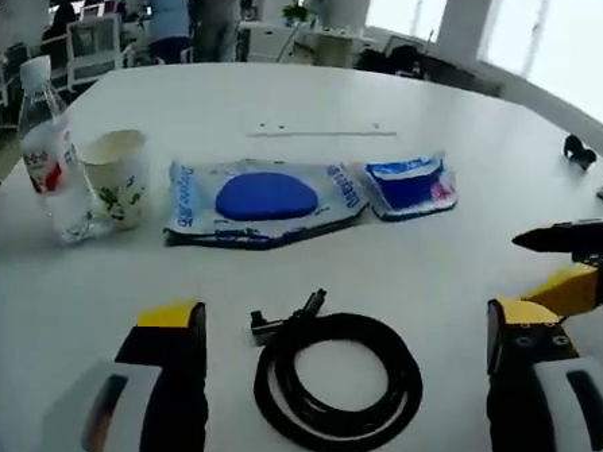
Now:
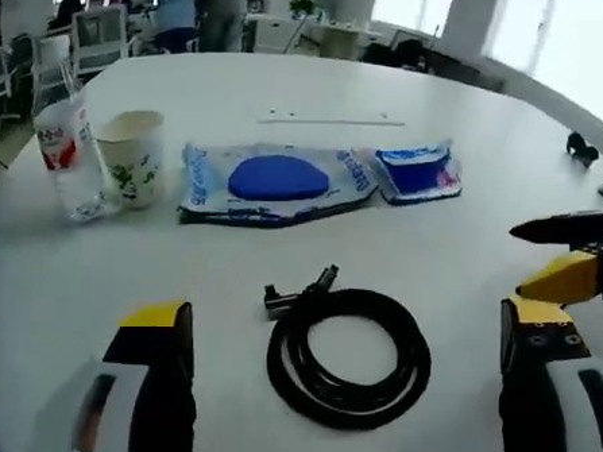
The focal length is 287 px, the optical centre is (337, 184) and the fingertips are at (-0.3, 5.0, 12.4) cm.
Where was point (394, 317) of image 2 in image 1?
[384, 341]
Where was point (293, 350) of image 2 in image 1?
[280, 375]
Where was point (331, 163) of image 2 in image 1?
[320, 179]
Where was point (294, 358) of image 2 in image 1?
[282, 384]
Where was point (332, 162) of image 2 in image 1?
[322, 178]
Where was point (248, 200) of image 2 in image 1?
[236, 220]
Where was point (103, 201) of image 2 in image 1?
[92, 221]
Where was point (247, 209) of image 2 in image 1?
[234, 231]
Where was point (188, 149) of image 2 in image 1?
[174, 167]
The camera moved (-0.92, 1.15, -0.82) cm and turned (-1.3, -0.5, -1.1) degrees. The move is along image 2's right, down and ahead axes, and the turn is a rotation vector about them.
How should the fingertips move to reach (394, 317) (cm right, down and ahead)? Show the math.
Same point in image 1: (384, 341)
Lens distortion: too large to triangulate
Depth ≈ 20.0 cm
Right of the camera ≈ 4.4 cm
Down from the camera ≈ 10.2 cm
From the fingertips = (right, down, depth) − fingertips = (4.4, 10.2, 20.0) − (-0.3, 5.0, 12.4) = (4.7, 5.2, 7.6) cm
Between the fingers? no
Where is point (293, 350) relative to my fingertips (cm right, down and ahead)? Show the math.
Same point in image 1: (280, 375)
Lens distortion: too large to triangulate
Depth ≈ 16.3 cm
Right of the camera ≈ -2.9 cm
Down from the camera ≈ 10.8 cm
From the fingertips = (right, down, depth) − fingertips = (-2.9, 10.8, 16.3) − (-0.3, 5.0, 12.4) = (-2.6, 5.8, 3.9) cm
Between the fingers? no
